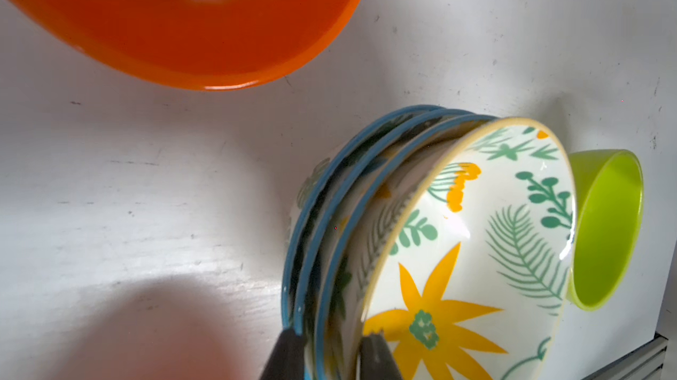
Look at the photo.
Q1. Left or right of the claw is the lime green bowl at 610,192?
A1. Right

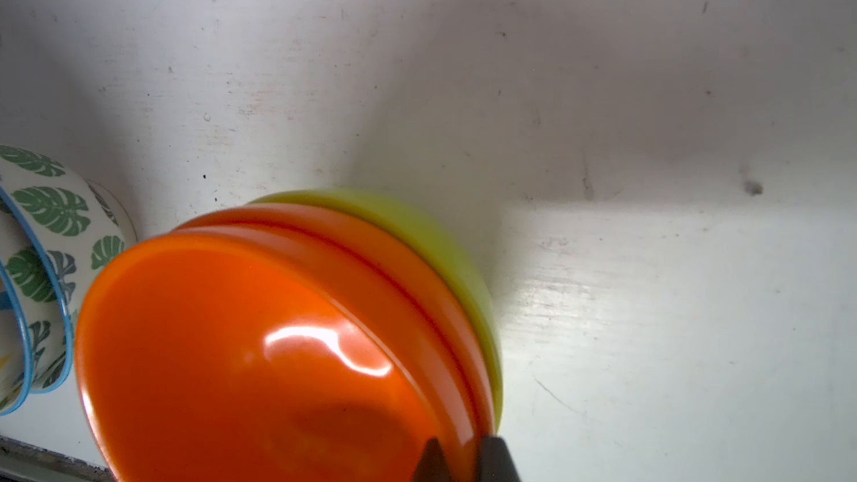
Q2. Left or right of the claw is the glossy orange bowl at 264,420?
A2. Left

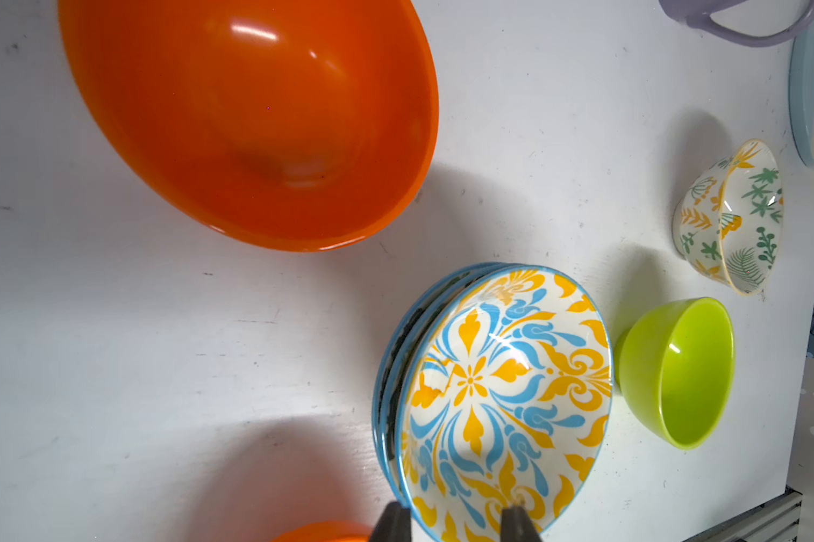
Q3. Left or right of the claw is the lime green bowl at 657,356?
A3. Right

